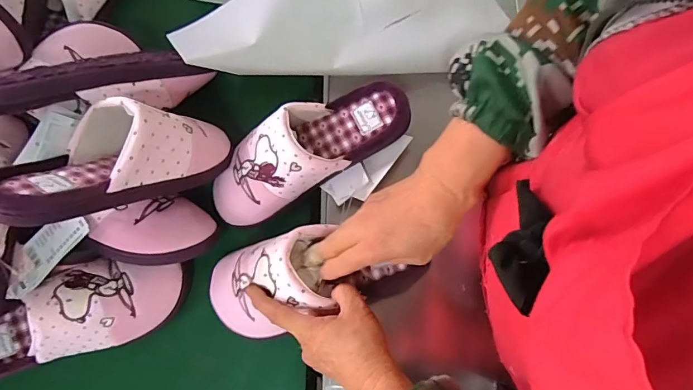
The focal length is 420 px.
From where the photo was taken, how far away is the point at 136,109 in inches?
14.66

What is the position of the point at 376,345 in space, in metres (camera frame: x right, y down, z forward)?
(0.025, 0.124, 0.349)

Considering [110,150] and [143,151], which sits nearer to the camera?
[143,151]

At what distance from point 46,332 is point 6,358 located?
0.296 ft

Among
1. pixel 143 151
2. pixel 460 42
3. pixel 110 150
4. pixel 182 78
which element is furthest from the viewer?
pixel 460 42

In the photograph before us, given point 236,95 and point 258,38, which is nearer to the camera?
point 258,38

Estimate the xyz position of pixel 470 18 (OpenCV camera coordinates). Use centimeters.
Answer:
(14.7, -21.1, 50.5)

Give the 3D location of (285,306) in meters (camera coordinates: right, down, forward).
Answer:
(-0.056, 0.102, 0.389)

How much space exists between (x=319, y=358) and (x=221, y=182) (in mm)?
227

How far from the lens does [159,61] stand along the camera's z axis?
1.420 feet

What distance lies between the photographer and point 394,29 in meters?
0.505

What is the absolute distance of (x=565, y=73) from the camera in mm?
279

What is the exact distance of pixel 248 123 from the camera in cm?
54.4

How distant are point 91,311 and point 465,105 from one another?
396 millimetres

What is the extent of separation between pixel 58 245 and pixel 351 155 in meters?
0.301

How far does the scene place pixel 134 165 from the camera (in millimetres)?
366

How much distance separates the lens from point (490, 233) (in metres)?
0.339

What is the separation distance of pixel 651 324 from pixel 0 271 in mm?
479

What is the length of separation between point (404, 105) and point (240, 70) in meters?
0.185

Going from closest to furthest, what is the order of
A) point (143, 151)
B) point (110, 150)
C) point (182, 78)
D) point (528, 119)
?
point (528, 119) < point (143, 151) < point (110, 150) < point (182, 78)

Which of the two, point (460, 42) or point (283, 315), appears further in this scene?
point (460, 42)

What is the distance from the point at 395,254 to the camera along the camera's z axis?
1.124 feet

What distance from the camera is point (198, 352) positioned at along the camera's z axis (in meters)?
0.482
